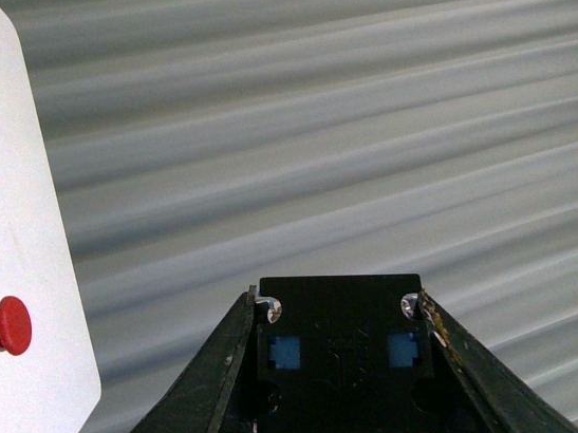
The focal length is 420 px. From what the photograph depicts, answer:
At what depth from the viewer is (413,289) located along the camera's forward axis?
0.085m

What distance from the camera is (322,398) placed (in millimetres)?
76

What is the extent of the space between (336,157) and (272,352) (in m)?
0.902

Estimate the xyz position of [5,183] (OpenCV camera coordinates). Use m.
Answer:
(-0.327, -0.038, 0.486)

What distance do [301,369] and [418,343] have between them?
0.023 m

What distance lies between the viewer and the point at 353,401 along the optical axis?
0.076 m

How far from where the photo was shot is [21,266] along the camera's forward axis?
47.7 centimetres

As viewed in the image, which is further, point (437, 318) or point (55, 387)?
point (55, 387)

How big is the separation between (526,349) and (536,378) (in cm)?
7.8

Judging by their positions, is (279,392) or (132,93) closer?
(279,392)

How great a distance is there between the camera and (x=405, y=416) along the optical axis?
75 mm

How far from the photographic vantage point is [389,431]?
2.94 inches

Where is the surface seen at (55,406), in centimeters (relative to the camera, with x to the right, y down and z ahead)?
(-26.9, 21.9, 48.1)

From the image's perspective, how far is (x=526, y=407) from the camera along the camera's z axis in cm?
6.3

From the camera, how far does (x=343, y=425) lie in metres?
0.075

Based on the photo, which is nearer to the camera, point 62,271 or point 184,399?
point 184,399

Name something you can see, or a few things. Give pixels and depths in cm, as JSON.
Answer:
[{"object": "red-capped switch", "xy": [2, 327], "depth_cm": 22.4}]

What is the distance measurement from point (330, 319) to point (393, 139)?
0.964 m
